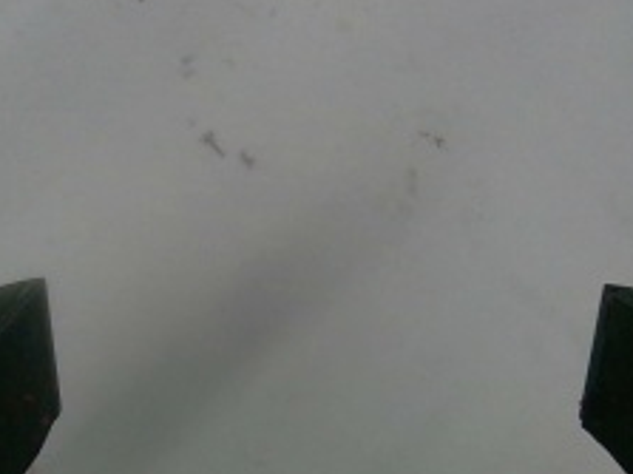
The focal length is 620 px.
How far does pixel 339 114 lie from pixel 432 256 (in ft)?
0.18

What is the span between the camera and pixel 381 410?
0.20 meters

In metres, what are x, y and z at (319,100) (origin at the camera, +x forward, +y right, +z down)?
(0.191, 0.000, -0.041)

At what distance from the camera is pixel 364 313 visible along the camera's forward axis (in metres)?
0.20

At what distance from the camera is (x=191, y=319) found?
18.4cm

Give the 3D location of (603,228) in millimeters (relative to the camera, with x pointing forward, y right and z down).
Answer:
(222, 98, -3)

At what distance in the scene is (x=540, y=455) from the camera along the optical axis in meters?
0.22

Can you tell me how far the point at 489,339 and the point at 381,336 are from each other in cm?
3.9

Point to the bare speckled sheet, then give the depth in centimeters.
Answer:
(251,140), 18.6 centimeters

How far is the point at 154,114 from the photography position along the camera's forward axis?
177mm

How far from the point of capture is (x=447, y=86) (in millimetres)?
202

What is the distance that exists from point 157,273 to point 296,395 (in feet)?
0.19

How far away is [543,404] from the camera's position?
220 millimetres

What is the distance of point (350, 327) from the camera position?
0.652 feet
